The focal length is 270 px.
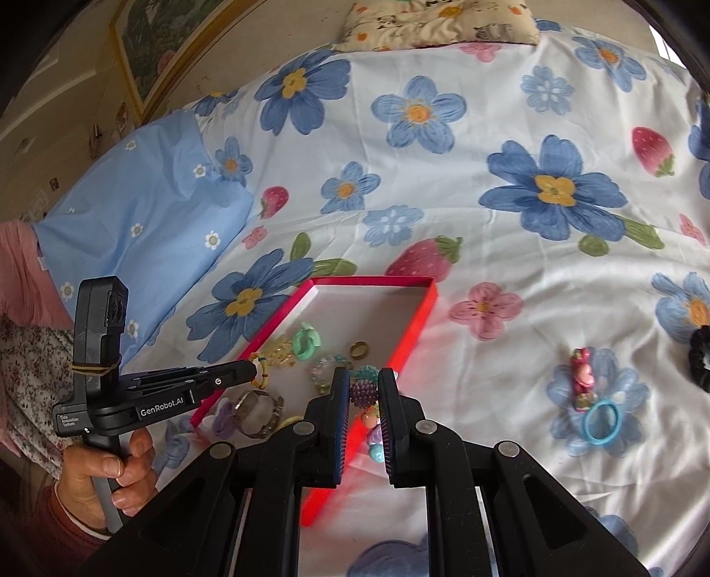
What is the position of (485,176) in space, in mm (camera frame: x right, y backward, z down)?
(238, -437, -242)

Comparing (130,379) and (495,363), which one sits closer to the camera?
(130,379)

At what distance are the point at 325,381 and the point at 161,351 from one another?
1.384 ft

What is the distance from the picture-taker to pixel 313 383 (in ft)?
0.956

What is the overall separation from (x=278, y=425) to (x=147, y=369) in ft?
1.296

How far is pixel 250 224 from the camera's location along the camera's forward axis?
70.9cm

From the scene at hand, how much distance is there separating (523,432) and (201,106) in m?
1.202

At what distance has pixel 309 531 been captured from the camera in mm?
155

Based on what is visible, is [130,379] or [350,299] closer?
[130,379]

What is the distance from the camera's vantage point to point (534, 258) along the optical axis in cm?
28.7

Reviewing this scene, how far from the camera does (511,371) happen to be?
0.214 m

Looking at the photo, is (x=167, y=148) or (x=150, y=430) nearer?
(x=150, y=430)

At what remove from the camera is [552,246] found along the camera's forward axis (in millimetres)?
292

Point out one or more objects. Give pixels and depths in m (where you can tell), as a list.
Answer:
- blue hair ring [601,422]
- black scrunchie [701,360]
- pink hair clip [581,382]: 0.168 m
- colourful bead bracelet [365,391]
- blue pillow [147,195]: 0.622 m

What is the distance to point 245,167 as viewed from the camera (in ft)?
2.211

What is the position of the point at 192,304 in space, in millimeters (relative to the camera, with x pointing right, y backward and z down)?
(-387, -548, -1)

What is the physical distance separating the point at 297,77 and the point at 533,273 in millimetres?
618

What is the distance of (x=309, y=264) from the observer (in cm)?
48.7
